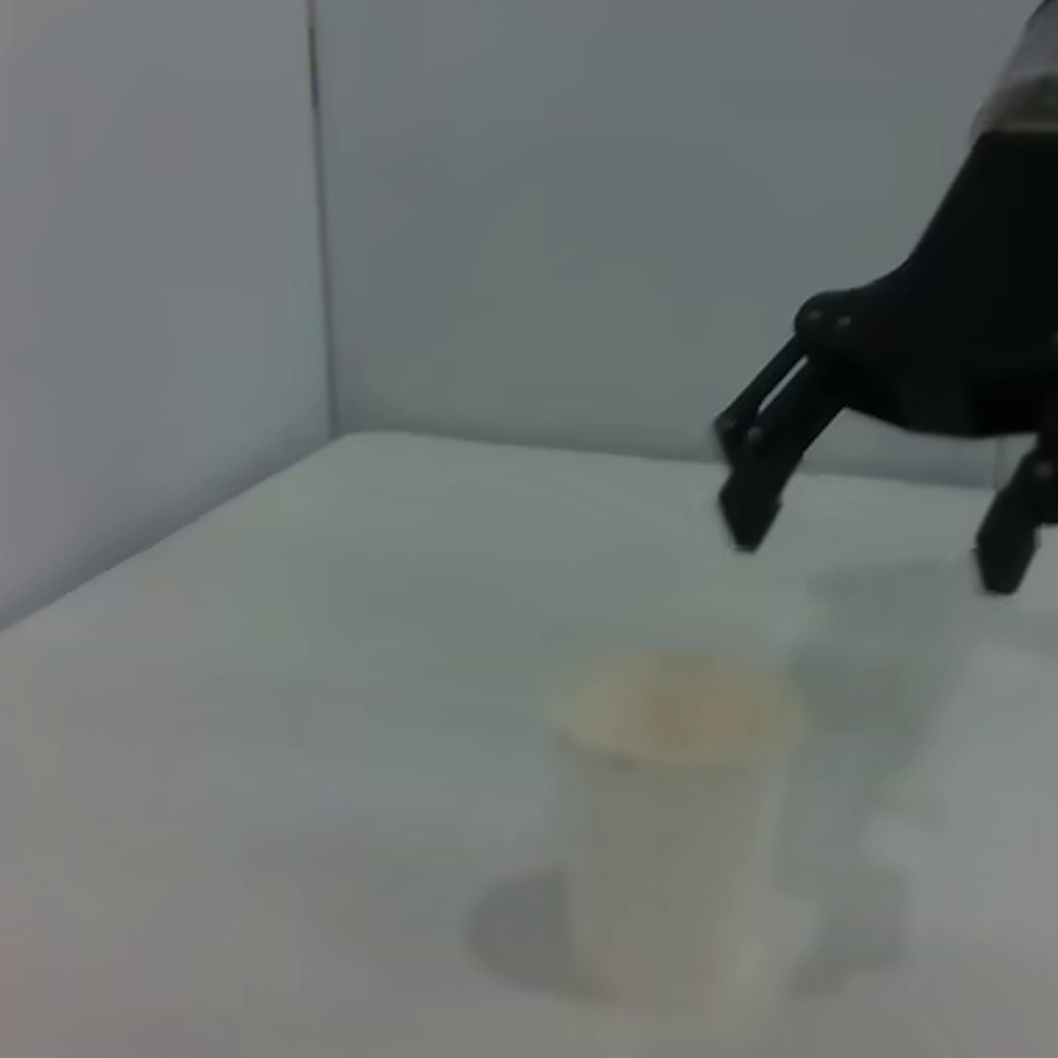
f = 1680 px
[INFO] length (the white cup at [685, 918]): 96 mm.
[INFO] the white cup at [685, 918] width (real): 54 mm.
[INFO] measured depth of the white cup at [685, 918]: 439 mm.
